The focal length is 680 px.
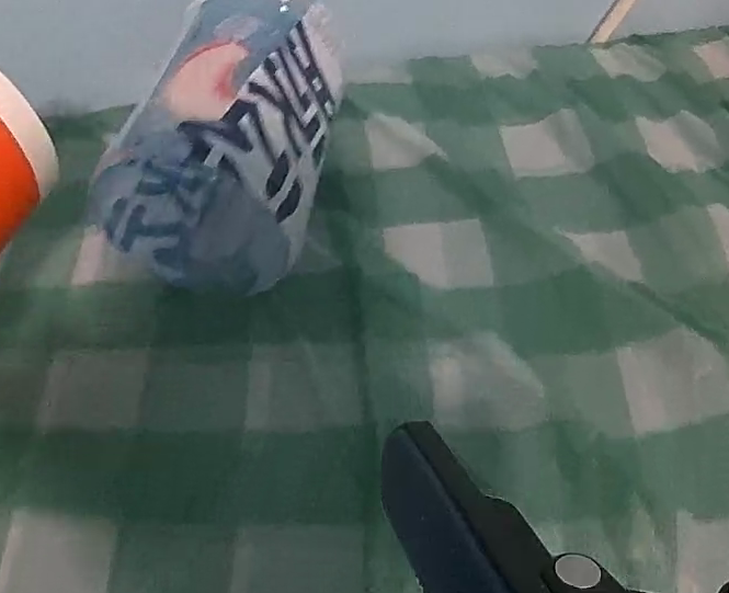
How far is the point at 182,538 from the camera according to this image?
0.570 ft

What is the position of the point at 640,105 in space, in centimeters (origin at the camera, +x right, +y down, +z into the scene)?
(12.4, -7.6, 26.7)

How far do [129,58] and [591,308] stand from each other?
0.751ft

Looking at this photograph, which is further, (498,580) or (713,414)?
(713,414)

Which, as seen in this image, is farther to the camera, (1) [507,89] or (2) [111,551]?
(1) [507,89]

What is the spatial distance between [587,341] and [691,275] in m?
0.05

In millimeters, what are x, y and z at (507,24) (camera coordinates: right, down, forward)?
(75, -125, 303)

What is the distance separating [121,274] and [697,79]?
26.7cm

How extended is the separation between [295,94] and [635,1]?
20.1cm

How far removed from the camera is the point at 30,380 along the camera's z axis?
0.673 feet

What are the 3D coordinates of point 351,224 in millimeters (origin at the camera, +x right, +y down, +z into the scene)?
(-4, -25, 240)

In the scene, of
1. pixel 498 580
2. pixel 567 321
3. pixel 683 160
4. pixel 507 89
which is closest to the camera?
pixel 498 580

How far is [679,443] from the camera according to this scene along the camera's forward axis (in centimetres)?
18.1

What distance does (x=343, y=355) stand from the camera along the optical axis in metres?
0.21

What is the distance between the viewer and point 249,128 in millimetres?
185

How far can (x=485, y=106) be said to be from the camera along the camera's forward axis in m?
0.27

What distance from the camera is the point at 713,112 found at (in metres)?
0.26

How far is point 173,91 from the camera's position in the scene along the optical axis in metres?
0.19

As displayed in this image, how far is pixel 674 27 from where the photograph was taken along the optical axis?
0.31 meters

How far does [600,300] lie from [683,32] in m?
0.18

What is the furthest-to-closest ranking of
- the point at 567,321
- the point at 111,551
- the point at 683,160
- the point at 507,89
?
the point at 507,89 → the point at 683,160 → the point at 567,321 → the point at 111,551

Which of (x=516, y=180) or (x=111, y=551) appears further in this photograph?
(x=516, y=180)

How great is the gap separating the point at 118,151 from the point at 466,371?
12.0 cm
